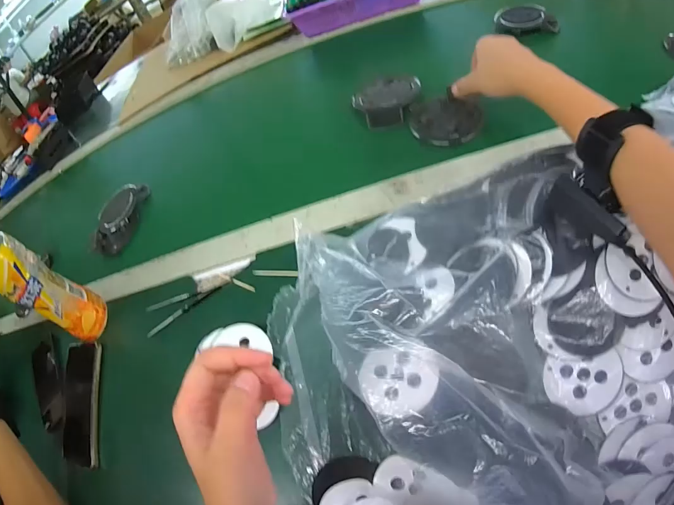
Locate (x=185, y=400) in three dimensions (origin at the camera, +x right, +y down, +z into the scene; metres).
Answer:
(-0.091, 0.088, 0.206)

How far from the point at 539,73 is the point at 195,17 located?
0.782m

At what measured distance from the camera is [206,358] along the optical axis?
21.2 centimetres

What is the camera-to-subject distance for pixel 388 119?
44.2 centimetres

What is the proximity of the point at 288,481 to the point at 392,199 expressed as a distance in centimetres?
28.0

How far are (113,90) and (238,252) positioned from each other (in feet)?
2.985

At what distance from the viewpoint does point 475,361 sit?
233 millimetres

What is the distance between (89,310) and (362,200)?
14.30 inches

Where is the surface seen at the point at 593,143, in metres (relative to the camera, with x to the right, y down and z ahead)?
(0.171, -0.071, 0.212)

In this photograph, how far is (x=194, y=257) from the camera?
1.430 ft

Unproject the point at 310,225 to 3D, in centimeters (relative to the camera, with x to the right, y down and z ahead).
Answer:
(-2.8, -2.8, 39.9)

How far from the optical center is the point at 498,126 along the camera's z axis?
0.443 metres

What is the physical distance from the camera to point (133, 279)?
0.451m

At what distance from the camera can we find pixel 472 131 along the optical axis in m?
0.407

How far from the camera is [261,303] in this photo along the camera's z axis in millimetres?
375

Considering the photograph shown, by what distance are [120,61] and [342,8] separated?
1.509m

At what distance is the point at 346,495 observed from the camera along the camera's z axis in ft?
0.812

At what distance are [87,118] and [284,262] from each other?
0.961 meters
